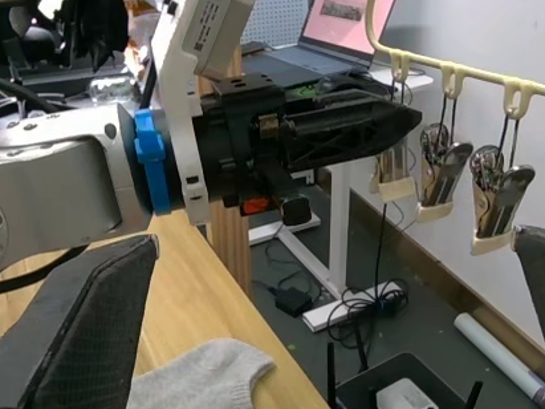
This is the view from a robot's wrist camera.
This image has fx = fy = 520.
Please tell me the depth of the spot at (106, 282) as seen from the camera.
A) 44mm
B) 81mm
B)
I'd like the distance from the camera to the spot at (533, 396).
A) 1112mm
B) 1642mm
A)
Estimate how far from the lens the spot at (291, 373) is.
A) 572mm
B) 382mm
B)
